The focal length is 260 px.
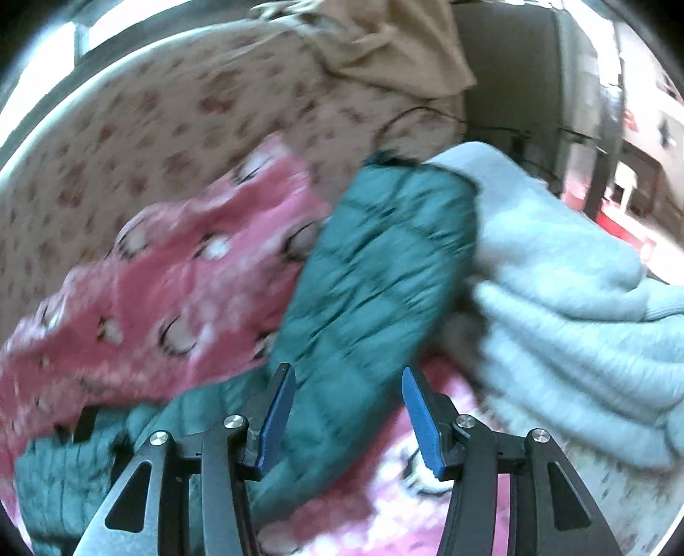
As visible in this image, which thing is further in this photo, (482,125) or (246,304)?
(482,125)

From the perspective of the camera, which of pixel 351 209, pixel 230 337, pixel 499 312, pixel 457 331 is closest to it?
pixel 499 312

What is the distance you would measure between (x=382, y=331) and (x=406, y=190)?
100mm

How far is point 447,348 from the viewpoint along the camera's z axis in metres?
0.177

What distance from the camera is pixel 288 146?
0.937ft

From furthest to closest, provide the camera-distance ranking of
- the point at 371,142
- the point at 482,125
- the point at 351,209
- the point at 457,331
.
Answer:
the point at 482,125 > the point at 371,142 > the point at 351,209 > the point at 457,331

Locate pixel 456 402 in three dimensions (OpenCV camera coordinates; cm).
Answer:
(7.3, 6.5, 15.3)

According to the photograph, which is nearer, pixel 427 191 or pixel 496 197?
pixel 427 191

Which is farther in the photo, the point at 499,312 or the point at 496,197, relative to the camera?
the point at 496,197

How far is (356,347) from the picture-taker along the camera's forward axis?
17.7cm

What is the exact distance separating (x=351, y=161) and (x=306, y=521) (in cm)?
41.0

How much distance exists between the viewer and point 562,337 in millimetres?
110

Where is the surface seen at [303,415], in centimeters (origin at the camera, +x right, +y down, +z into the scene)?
(-3.2, 8.9, 19.2)

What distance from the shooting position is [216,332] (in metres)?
0.274

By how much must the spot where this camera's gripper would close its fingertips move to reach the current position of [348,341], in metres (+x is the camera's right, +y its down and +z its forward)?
(0.002, -0.010, 0.054)

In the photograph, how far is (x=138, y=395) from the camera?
0.258 meters

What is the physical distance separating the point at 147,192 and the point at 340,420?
353 mm

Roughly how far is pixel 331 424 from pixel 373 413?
32 millimetres

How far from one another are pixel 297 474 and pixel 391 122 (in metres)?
0.441

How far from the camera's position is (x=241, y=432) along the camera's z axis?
0.226 ft

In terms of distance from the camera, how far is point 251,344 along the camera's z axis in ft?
0.933

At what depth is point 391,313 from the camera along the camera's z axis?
0.168 meters

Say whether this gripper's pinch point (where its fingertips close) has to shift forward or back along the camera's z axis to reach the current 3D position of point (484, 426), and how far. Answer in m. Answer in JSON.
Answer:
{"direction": "back", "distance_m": 0.060}

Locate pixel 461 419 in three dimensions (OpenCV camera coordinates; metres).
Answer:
(0.038, 0.038, 0.074)

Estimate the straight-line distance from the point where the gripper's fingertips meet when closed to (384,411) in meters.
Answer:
0.053

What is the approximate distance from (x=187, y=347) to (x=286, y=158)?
0.251 metres

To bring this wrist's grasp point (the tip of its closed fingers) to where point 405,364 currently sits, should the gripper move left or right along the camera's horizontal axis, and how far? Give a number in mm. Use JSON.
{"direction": "right", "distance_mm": 36}
